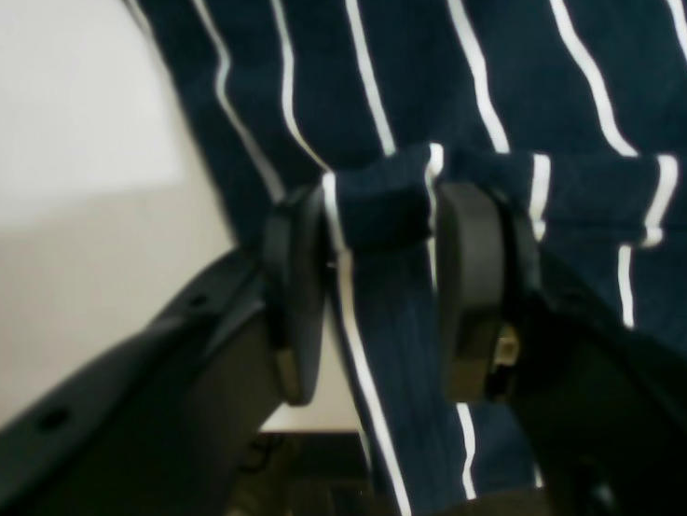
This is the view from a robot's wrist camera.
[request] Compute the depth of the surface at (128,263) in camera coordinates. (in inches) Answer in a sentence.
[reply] From where the picture was taken, the surface at (128,263) is about 8.8 inches away.
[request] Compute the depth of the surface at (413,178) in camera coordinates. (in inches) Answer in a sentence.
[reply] From where the picture was taken, the surface at (413,178) is about 5.6 inches away.
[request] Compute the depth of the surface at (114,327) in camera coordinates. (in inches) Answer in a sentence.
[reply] From where the picture was taken, the surface at (114,327) is about 9.4 inches away.
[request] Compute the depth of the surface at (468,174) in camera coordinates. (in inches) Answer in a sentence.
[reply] From where the picture was taken, the surface at (468,174) is about 5.8 inches away.
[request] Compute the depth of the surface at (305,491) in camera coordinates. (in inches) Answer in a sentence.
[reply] From where the picture was taken, the surface at (305,491) is about 22.4 inches away.
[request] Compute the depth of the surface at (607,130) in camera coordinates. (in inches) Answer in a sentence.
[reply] From where the picture was taken, the surface at (607,130) is about 6.0 inches away.
